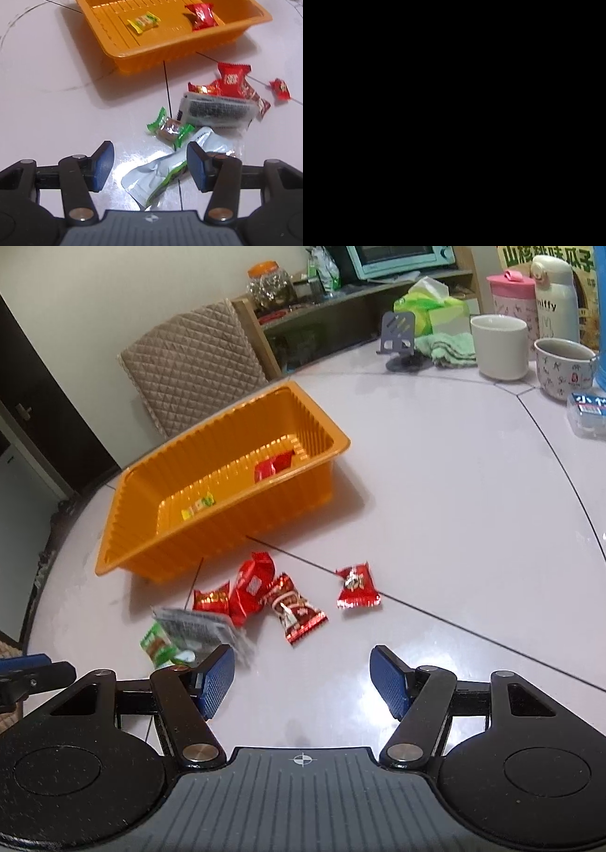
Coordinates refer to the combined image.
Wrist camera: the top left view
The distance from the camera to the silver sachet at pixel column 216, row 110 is 25.1 centimeters.
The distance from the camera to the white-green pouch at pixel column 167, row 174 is 22.9 centimeters.
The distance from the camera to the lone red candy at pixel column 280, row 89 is 30.8 centimeters.
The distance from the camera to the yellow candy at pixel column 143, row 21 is 33.9 centimeters.
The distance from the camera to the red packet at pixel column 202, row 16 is 34.6 centimeters.
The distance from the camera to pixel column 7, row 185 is 8.0 centimeters.
